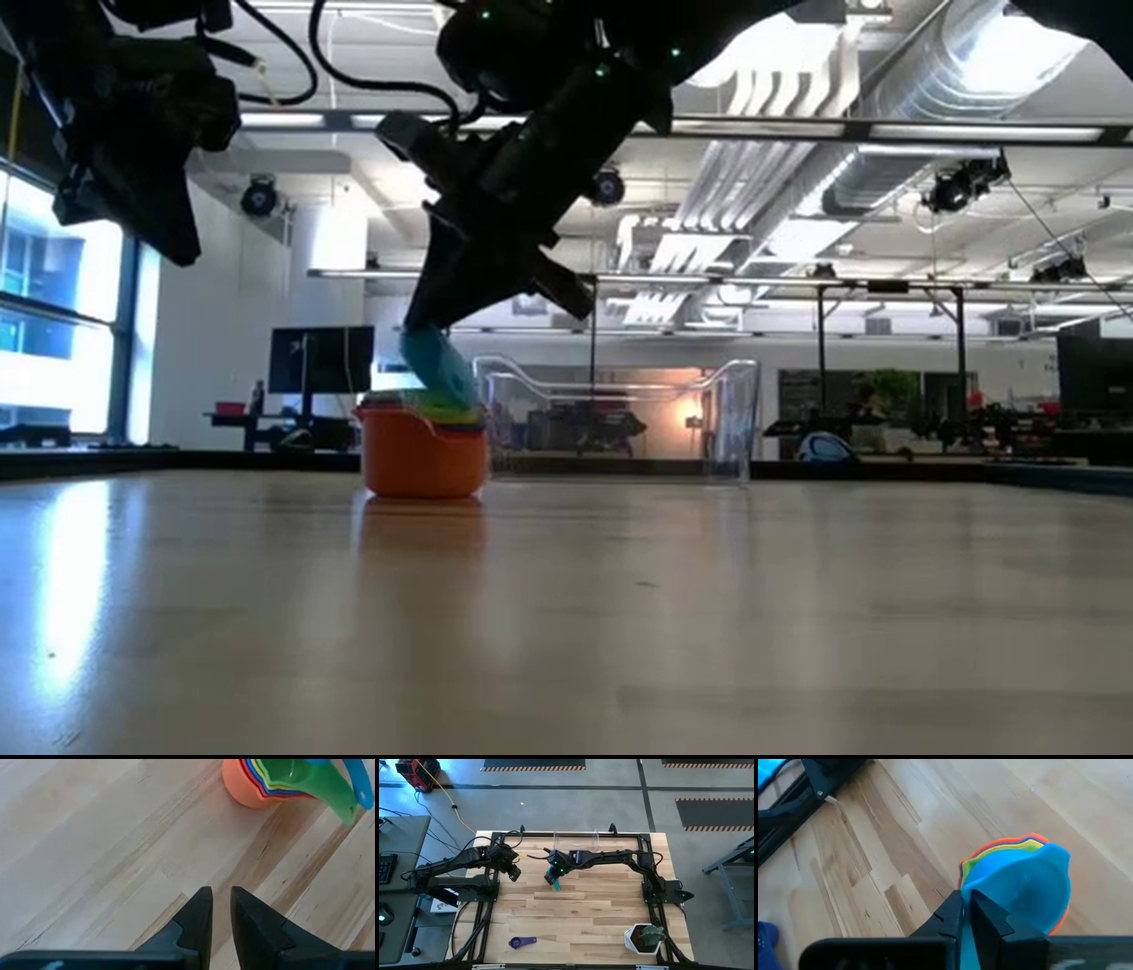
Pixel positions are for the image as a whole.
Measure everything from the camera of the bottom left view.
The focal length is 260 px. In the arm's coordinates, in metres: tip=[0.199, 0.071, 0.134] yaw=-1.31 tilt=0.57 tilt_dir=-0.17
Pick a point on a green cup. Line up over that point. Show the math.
Green cup: at (294, 768)
Spot straight below the gripper: (171, 897)
Offset right in the picture ≈ 0.108 m
Offset up in the picture ≈ 0.120 m
Picture right, in the arm's axes = (cos(yaw), sin(yaw)) = (cos(-1.31), sin(-1.31)) = (0.258, -0.966)
Picture up, in the arm's axes = (-sin(yaw), cos(yaw)) = (0.966, 0.258)
Move = offset right × picture right + offset up × picture up = 0.108 × (0.258, -0.966) + 0.120 × (0.966, 0.258) = (0.144, -0.073) m
Target = tip + move = (0.199, 0.071) + (0.144, -0.073) = (0.343, -0.002) m
Length of the move = √(0.144² + (-0.073)²) = 0.161 m
Lined up before moving (within 0.02 m)? 0.161 ≥ 0.02, so no
